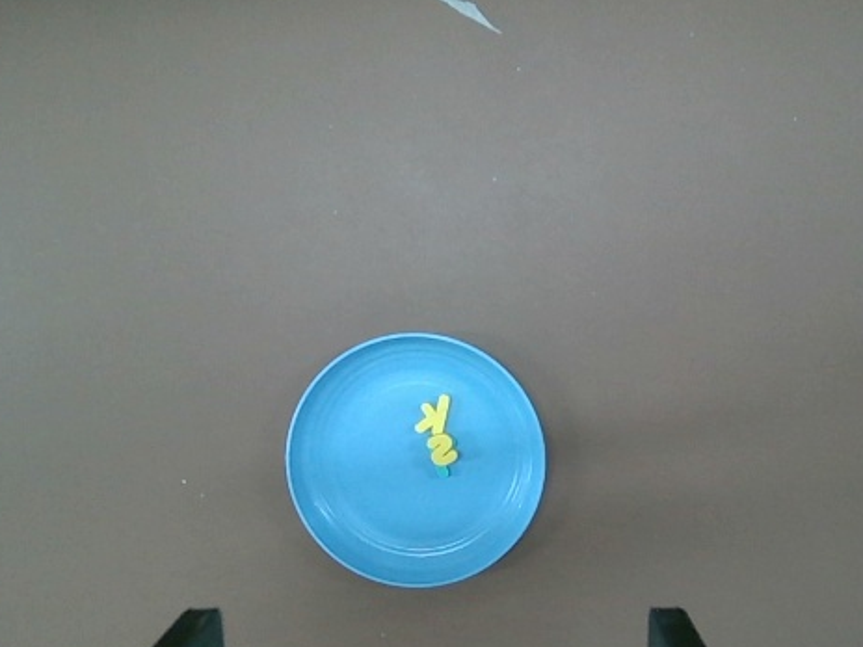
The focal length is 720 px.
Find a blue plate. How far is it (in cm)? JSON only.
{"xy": [406, 525], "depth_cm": 57.0}
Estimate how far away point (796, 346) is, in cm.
56.6
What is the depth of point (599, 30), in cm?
54.7
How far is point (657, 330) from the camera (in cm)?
56.5
